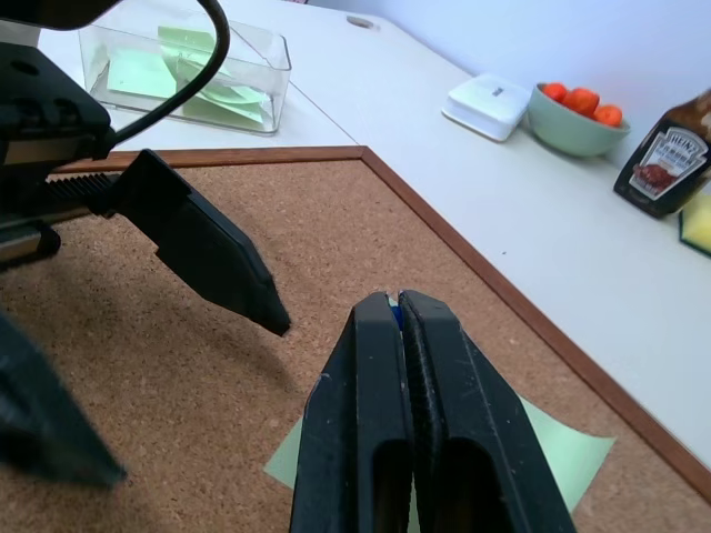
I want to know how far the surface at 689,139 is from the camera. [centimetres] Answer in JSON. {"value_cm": 42.9}
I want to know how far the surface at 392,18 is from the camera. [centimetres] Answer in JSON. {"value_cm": 81.5}
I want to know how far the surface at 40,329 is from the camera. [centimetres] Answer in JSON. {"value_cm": 16.3}
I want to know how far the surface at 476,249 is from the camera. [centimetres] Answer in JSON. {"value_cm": 29.6}
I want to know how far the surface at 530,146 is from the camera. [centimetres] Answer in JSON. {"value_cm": 52.5}
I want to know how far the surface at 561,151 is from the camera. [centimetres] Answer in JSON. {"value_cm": 54.4}
